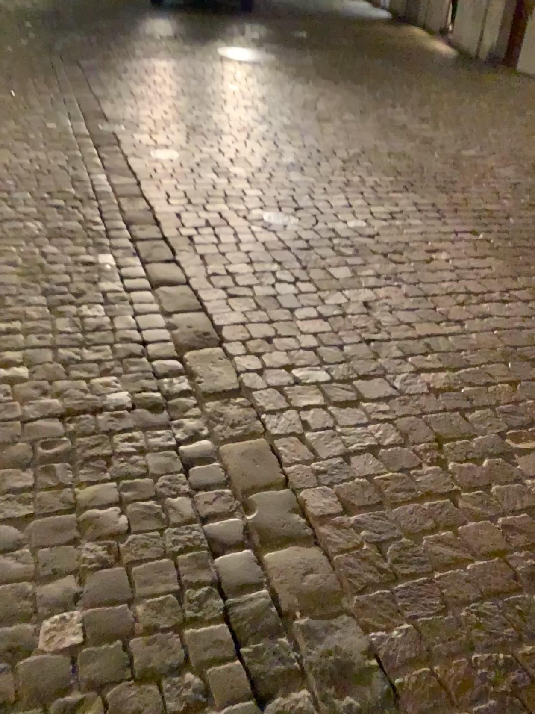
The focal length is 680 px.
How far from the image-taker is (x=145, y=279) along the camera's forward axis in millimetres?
2720

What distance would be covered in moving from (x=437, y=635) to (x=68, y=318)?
1.59m

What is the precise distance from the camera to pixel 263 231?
3256 mm

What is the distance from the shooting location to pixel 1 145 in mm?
4022

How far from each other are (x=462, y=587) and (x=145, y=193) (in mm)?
2669

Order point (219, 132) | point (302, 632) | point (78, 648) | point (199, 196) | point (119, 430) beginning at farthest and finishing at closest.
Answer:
point (219, 132) > point (199, 196) > point (119, 430) > point (302, 632) > point (78, 648)

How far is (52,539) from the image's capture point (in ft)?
5.07

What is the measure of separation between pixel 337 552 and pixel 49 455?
0.78 m

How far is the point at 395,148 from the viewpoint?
4.78 m

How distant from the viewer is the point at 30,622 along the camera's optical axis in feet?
4.46

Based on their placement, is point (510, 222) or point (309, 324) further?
point (510, 222)

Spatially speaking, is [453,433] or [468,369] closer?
[453,433]

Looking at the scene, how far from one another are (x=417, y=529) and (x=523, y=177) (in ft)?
11.3

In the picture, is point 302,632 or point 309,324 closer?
point 302,632

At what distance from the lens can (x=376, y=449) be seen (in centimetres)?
194

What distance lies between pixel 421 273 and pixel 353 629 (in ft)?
6.19

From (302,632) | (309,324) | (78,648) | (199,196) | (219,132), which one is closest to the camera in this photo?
(78,648)

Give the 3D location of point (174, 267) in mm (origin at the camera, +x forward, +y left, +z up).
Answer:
(2845, 392, 378)

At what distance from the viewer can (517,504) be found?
1.81 meters

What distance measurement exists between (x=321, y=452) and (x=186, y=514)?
44 cm

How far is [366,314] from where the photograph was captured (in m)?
2.62

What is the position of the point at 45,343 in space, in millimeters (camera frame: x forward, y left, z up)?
(2237, 732, 43)

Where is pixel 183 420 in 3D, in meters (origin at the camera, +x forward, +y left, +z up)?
(1.98, 0.24, -0.19)
